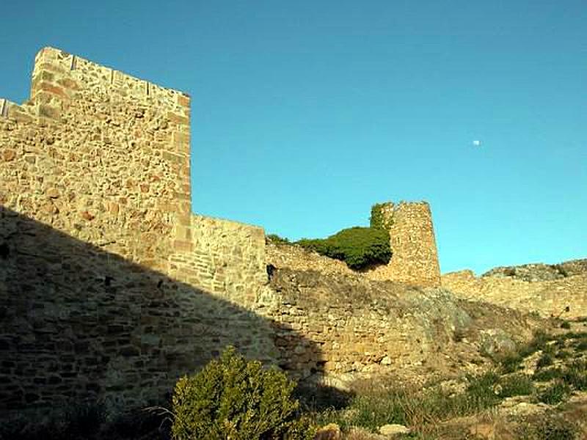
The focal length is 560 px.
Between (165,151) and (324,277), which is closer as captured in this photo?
(165,151)

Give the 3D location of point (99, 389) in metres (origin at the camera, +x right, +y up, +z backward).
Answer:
(-3.59, -3.13, -10.43)

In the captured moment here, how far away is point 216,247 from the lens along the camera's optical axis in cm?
1308

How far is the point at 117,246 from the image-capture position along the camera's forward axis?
11.4 m

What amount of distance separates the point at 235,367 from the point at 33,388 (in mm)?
4816

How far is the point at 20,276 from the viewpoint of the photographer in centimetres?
994

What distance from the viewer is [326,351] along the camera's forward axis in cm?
1445

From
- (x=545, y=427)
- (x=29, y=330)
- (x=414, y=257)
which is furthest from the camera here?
(x=414, y=257)

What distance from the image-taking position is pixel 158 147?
12594mm

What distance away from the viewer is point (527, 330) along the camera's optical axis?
21.3 m

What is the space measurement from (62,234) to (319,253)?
61.7 feet

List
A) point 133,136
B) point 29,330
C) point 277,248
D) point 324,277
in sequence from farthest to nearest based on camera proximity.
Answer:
point 277,248, point 324,277, point 133,136, point 29,330

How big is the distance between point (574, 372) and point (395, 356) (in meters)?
4.96

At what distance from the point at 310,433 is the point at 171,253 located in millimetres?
6537

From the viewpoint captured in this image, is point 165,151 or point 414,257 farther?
point 414,257

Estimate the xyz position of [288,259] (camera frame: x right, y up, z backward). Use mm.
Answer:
(-210, -1760, -24781)

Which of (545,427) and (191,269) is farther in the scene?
(191,269)

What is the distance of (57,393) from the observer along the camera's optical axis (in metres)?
9.88

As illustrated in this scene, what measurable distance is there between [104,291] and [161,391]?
2.29m

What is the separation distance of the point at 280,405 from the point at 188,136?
26.7ft

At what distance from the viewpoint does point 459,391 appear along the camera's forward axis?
1229cm

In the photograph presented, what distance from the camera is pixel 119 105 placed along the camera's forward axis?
12109 mm

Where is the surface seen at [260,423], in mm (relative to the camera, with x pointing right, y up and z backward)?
(-379, -2309, -6387)
